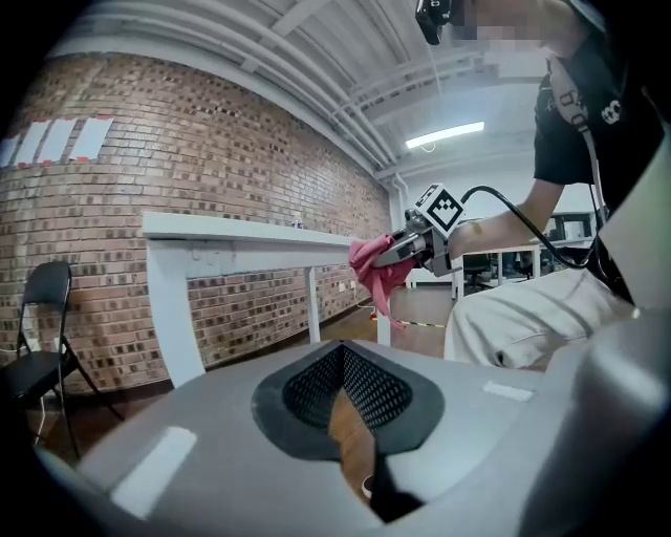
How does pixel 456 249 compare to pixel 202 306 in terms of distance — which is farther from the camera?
pixel 202 306

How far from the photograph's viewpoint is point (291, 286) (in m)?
1.34

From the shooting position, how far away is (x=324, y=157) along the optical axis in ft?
5.87

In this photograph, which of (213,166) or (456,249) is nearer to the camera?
(456,249)

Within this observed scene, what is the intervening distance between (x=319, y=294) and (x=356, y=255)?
137.2 centimetres

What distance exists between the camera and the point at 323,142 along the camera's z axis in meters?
1.78

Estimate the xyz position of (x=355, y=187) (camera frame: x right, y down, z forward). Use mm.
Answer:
(279, -1195, 2361)

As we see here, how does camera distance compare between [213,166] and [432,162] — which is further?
[432,162]

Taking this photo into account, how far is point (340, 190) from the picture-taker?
6.630 ft

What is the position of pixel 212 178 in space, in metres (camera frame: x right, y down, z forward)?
(-0.849, -0.566, 0.827)

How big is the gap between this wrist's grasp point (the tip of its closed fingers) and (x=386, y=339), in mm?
729

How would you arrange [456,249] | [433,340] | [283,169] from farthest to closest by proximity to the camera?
[283,169] → [433,340] → [456,249]

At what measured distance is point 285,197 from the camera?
1327mm

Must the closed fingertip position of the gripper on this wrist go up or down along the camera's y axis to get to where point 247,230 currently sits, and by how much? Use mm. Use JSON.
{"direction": "up", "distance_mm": 102}

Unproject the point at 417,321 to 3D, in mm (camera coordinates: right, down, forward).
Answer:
(853, 633, 1541)

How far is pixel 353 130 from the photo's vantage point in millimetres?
1901

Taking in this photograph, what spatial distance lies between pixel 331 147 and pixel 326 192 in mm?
779

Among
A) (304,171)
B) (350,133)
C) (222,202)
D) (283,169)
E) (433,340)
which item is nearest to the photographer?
(222,202)

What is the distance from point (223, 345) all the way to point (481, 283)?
3.54m

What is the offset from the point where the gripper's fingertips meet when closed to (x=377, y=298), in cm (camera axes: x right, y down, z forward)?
(7.4, 2.1, 20.9)

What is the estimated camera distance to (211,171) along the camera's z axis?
2.675ft

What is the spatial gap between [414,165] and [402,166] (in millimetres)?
249

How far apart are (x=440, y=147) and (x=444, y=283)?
2.69 m

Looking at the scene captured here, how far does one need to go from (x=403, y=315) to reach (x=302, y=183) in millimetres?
1872

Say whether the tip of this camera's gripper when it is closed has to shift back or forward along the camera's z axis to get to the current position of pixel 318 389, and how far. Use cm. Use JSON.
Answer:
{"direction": "back", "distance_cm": 3.3}

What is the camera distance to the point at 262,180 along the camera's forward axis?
114.0 centimetres

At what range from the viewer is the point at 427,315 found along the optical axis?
65.33 inches
